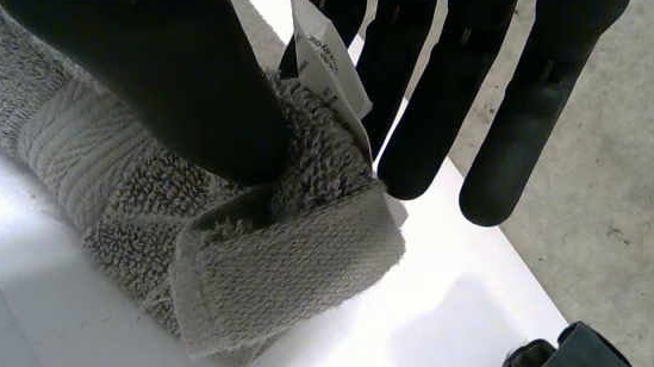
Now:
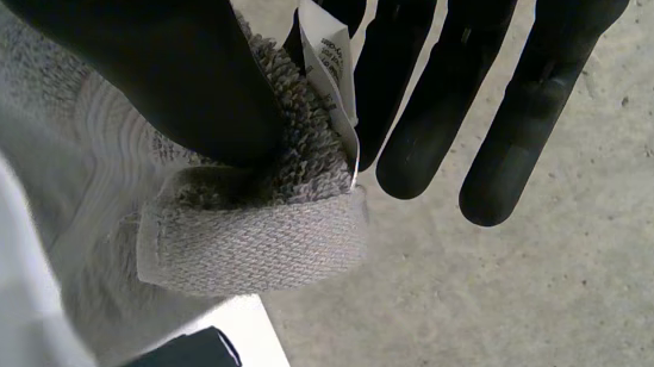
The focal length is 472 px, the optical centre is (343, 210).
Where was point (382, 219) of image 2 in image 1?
out of view
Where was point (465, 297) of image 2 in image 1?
out of view
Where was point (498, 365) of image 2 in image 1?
out of view
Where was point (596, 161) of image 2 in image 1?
out of view
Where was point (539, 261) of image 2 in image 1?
out of view
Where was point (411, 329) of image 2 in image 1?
out of view
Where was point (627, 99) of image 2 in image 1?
out of view
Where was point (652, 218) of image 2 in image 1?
out of view
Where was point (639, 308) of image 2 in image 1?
out of view
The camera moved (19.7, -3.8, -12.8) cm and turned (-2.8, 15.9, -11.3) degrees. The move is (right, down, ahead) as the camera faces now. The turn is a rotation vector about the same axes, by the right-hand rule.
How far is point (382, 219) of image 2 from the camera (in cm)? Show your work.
In image 1: out of view, so can't triangulate
Depth ≈ 70.3 cm
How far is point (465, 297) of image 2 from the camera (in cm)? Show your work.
In image 1: out of view, so can't triangulate
Depth ≈ 68.9 cm
